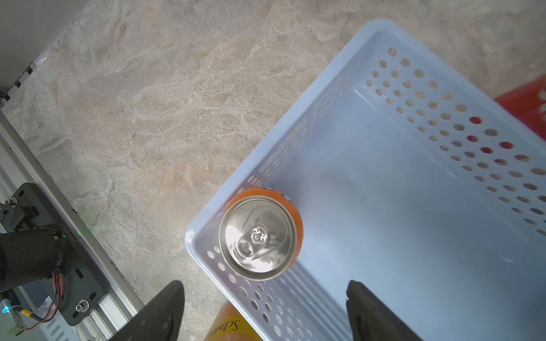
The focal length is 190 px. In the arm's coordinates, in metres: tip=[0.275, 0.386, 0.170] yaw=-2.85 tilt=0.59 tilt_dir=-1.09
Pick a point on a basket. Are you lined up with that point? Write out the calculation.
Basket: at (399, 192)
Where the gripper would land: (272, 265)
Offset right in the picture ≈ 0.142 m
Offset up in the picture ≈ 0.053 m
Picture right, in the arm's axes = (cos(yaw), sin(yaw)) = (cos(-2.85), sin(-2.85)) = (-0.958, -0.287)
Picture up, in the arm's axes = (-sin(yaw), cos(yaw)) = (0.287, -0.958)
Move = offset right × picture right + offset up × picture up = 0.142 × (-0.958, -0.287) + 0.053 × (0.287, -0.958) = (-0.121, -0.092) m
Target = tip + move = (0.275, 0.386) + (-0.121, -0.092) = (0.154, 0.294) m
Distance to move = √((-0.121)² + (-0.092)²) = 0.152 m
Lined up (within 0.02 m)? 0.152 ≥ 0.02, so no
